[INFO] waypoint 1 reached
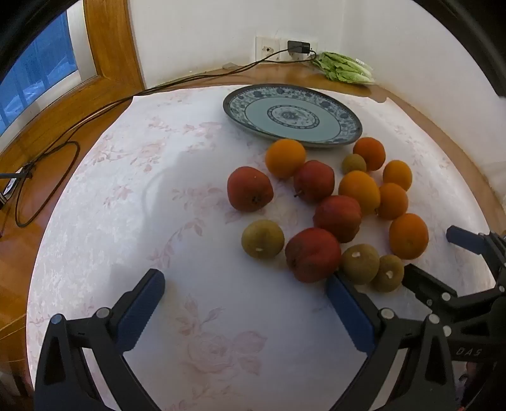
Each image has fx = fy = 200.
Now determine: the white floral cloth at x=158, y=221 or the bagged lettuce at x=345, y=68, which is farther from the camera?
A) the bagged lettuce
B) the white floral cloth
A

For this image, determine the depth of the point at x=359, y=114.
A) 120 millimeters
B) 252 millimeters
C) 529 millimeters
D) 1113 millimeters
B

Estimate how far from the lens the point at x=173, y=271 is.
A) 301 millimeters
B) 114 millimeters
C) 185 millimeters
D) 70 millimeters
B

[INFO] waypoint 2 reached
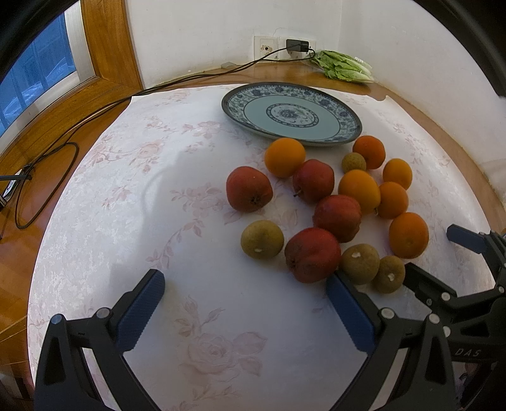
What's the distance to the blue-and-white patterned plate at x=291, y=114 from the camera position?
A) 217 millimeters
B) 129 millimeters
A

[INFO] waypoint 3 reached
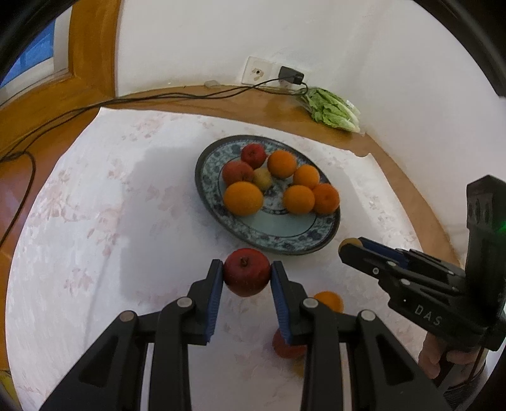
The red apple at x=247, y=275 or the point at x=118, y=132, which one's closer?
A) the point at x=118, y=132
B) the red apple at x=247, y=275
B

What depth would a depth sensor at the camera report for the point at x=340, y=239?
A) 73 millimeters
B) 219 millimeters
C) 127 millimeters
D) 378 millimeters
B

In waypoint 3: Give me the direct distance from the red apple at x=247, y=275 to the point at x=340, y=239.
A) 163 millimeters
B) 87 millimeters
A

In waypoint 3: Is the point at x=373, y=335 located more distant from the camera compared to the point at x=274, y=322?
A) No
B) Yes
A

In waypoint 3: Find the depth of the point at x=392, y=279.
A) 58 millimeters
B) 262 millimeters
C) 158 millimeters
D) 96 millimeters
D

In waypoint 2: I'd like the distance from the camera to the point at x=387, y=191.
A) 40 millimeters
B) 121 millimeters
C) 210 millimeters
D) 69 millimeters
B

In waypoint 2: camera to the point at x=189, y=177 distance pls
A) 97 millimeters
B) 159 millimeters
B

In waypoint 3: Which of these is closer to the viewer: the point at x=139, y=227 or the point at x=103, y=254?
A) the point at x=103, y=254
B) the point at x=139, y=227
A

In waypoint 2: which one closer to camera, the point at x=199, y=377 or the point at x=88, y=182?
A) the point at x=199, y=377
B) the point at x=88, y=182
A

